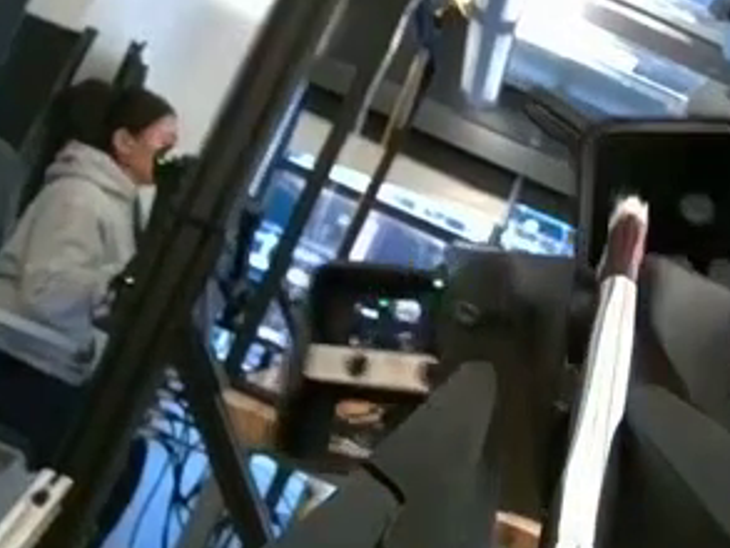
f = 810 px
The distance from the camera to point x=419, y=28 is 2.89 meters.
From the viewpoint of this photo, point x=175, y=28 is 3.68 meters away.
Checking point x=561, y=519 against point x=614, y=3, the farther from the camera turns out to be point x=614, y=3.
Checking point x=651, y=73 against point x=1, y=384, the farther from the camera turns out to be point x=651, y=73.
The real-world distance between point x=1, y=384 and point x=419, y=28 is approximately 1.80 meters.
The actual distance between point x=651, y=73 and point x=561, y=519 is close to 3.44 meters.
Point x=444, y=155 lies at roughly 3.87 meters from the camera.
